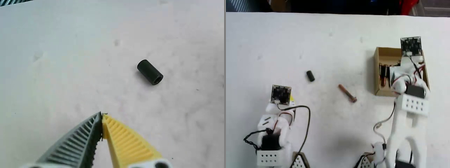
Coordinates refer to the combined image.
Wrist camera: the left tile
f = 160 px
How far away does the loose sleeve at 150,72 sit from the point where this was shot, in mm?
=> Maybe 203 millimetres.
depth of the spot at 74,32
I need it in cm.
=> 29.6 centimetres, roughly.
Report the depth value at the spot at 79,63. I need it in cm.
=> The camera is 25.0 centimetres from the spot at 79,63.
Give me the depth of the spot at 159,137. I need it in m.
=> Around 0.172 metres.
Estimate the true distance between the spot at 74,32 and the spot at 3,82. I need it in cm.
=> Close to 14.5 centimetres.
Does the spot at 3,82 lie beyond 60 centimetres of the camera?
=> no
